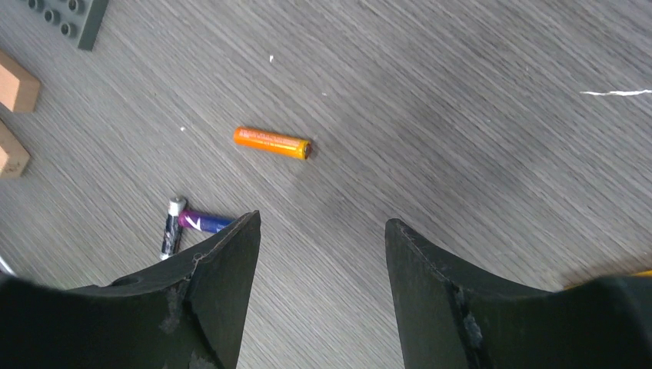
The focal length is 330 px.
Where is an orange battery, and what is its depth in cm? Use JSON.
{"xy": [291, 146], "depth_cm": 17.5}
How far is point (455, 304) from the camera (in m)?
0.068
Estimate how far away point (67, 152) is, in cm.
24.2
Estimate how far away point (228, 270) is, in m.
0.102
